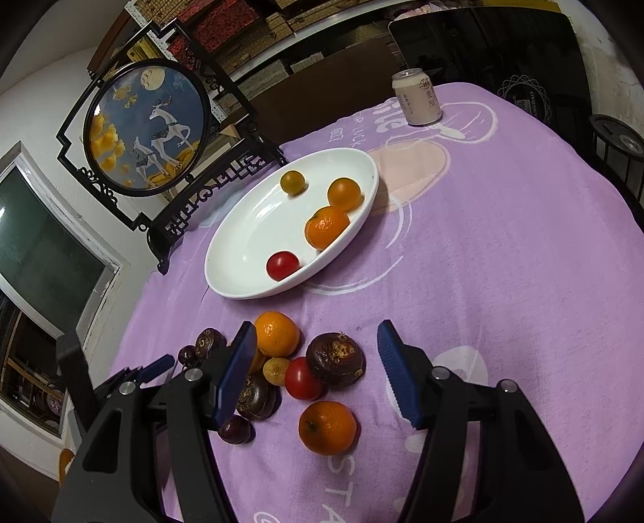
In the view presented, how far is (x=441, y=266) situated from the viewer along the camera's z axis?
7.03 inches

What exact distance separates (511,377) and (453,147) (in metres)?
0.271

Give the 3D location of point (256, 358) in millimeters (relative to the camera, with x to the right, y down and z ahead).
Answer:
(-53, 82, 196)

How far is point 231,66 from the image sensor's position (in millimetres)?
820

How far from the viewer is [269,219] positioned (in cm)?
36.1

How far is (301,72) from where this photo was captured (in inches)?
33.22

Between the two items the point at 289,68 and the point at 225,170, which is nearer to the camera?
the point at 225,170

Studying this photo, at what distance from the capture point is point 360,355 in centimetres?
16.4

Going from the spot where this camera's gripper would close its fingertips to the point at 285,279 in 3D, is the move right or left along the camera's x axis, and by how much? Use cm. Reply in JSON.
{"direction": "left", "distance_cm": 2.9}

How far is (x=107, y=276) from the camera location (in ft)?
3.413

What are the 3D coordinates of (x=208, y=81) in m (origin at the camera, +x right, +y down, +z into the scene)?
(-0.217, -0.355, 0.354)

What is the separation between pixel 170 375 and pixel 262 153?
18.01 inches

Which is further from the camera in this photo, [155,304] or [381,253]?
[155,304]

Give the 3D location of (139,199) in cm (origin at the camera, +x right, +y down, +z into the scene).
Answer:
(-109.4, -38.4, 118.1)

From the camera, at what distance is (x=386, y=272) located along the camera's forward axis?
207 mm

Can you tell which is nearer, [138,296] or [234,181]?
[234,181]

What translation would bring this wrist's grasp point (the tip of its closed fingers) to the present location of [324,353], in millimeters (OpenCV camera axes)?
(3, 23, 27)

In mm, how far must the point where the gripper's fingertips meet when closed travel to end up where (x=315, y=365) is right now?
42

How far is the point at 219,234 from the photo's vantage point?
0.361 m

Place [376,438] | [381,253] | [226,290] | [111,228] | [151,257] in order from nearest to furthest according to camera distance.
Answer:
[376,438], [381,253], [226,290], [111,228], [151,257]

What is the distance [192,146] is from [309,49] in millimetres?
832

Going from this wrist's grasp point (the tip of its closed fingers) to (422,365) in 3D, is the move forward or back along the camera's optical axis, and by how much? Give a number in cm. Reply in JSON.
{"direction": "back", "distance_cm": 4.7}

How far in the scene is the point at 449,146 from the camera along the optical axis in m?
0.263

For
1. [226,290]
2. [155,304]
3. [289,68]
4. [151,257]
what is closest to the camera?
[226,290]

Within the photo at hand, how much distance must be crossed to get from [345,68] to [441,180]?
914 millimetres

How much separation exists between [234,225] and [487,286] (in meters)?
0.351
